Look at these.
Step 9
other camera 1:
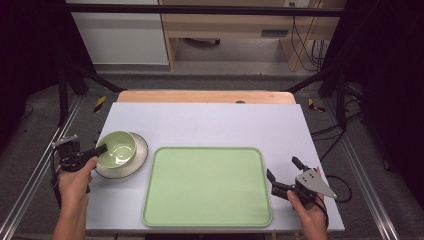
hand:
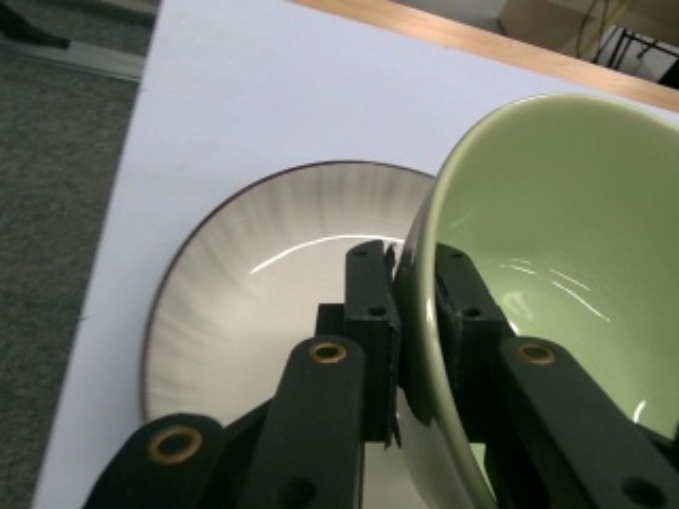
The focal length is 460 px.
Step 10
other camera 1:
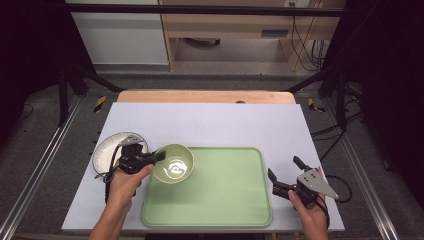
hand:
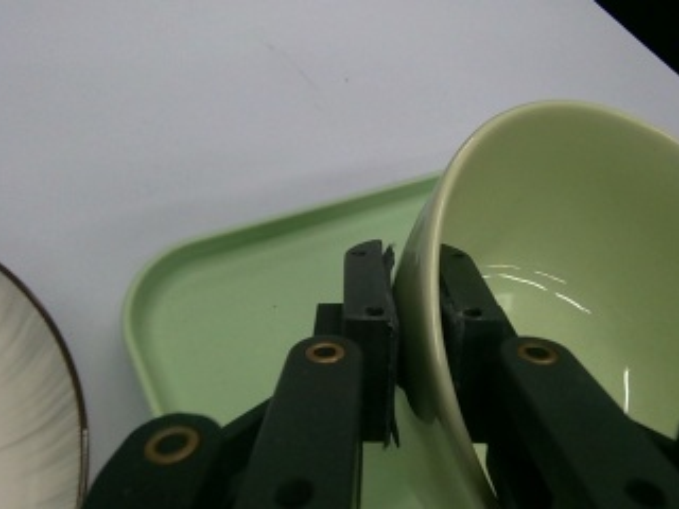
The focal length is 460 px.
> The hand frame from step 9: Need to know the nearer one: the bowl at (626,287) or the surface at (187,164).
Looks like the bowl at (626,287).
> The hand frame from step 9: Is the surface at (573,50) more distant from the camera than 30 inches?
Yes
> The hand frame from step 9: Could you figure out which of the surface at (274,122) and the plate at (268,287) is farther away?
That would be the surface at (274,122).
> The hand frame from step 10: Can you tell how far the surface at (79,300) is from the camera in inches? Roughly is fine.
7 inches or so.
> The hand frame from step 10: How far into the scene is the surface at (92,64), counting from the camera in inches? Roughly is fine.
Depth: 9 inches.
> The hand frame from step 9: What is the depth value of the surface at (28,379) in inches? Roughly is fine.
Around 28 inches.
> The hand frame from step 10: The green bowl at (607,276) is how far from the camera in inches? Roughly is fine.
6 inches or so.
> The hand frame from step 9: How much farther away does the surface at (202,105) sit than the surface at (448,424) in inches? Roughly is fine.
That's about 6 inches.
